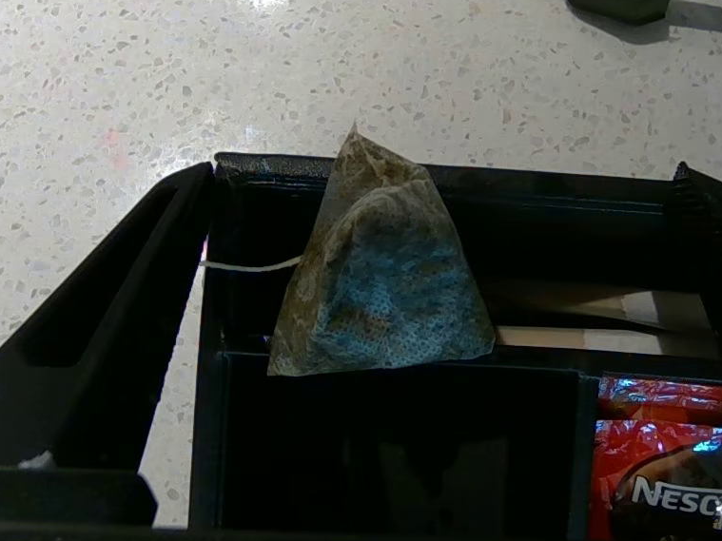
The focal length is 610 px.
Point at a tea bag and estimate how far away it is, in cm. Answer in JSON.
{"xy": [381, 309], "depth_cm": 11.0}
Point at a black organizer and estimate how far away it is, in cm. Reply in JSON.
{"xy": [322, 447], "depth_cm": 12.7}
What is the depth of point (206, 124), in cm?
23.2
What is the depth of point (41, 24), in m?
0.241
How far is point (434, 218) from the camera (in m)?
0.108
